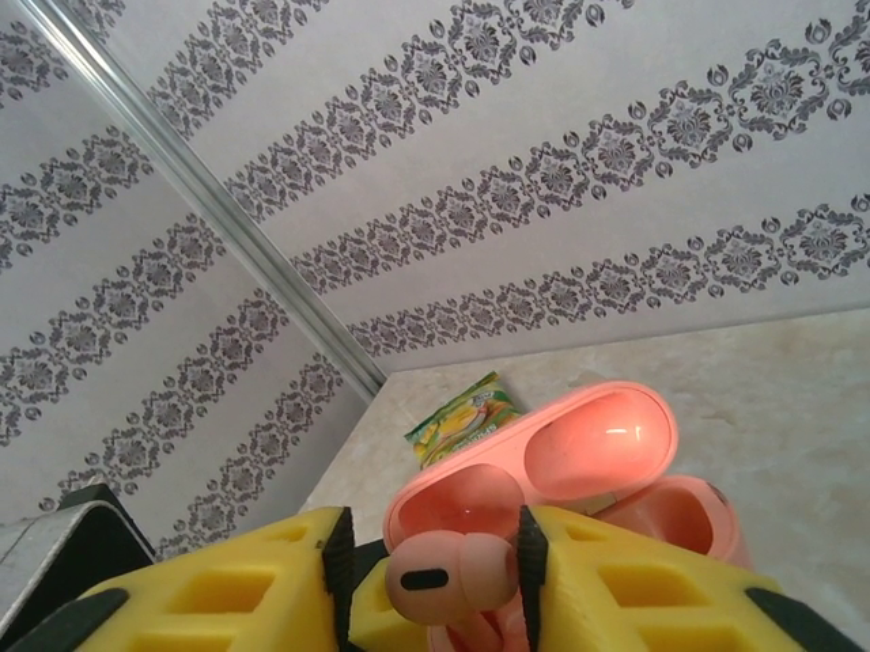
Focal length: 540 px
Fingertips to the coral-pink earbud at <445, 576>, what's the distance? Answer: 7 millimeters
